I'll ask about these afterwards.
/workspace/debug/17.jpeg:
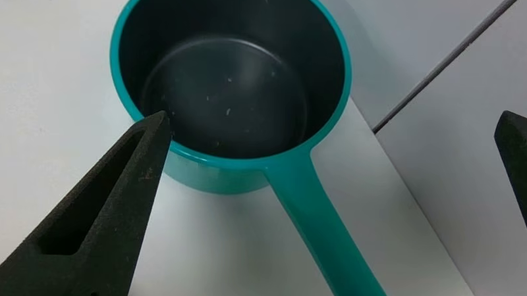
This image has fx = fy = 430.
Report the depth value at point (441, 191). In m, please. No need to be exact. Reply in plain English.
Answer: The image puts point (441, 191) at a depth of 0.24 m.
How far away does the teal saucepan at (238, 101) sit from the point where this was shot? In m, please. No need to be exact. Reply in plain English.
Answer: Looking through the camera, the teal saucepan at (238, 101) is about 0.27 m away.
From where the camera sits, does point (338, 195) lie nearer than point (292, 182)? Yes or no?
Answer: no
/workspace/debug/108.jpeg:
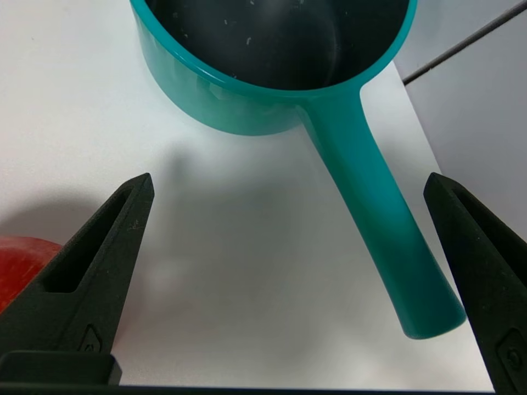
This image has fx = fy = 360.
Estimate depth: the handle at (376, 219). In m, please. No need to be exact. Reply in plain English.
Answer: Looking through the camera, the handle at (376, 219) is about 0.12 m away.
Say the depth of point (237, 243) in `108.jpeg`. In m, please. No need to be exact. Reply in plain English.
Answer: Point (237, 243) in `108.jpeg` is at a depth of 0.18 m.
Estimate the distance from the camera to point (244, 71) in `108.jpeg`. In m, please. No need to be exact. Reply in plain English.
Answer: Measured from the camera, point (244, 71) in `108.jpeg` is 0.19 m away.
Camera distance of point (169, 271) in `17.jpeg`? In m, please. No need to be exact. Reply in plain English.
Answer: The estimated depth of point (169, 271) in `17.jpeg` from the camera is 0.23 m.
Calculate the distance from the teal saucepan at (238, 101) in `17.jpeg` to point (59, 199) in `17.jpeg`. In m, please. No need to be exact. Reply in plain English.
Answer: A straight line from the teal saucepan at (238, 101) in `17.jpeg` to point (59, 199) in `17.jpeg` would be 0.11 m long.
